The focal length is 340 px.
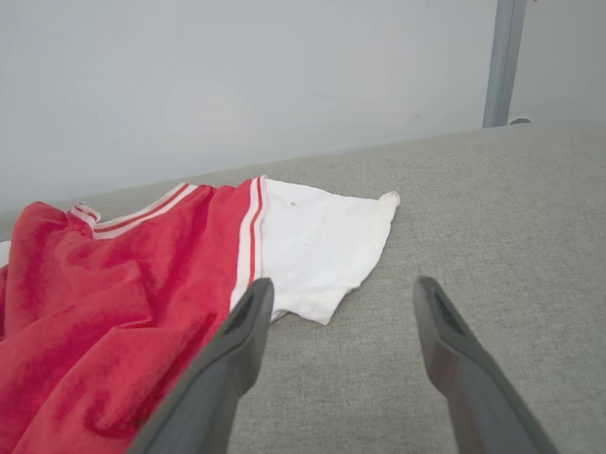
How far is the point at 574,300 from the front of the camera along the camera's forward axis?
18.6 centimetres

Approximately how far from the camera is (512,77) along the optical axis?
0.497 m

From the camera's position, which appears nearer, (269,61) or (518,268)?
(518,268)

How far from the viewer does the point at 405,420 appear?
0.165 meters

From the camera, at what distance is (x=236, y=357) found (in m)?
0.080

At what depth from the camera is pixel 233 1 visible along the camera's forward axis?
41.8cm

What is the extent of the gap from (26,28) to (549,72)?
2.375 ft

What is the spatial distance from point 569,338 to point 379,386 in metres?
0.106

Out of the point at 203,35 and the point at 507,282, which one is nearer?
the point at 507,282

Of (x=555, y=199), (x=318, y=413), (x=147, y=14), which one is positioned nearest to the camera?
(x=318, y=413)

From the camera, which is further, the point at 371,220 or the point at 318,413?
the point at 371,220

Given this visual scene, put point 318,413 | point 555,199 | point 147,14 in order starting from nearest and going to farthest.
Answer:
1. point 318,413
2. point 555,199
3. point 147,14

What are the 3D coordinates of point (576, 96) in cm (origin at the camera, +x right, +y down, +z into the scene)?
(44.2, -21.3, 51.4)

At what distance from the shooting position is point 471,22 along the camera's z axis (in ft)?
1.375

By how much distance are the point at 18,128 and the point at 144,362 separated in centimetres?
52.6

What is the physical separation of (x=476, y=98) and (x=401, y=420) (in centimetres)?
46.4

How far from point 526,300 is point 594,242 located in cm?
7.5

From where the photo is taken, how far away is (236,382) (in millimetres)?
79

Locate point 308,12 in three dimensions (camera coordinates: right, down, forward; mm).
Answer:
(6, -263, 422)

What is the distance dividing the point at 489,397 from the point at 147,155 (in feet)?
1.884

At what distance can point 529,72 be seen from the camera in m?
0.494

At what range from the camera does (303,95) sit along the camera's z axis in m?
0.484

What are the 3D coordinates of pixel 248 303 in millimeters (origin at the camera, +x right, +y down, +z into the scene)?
(-15, 21, 96)
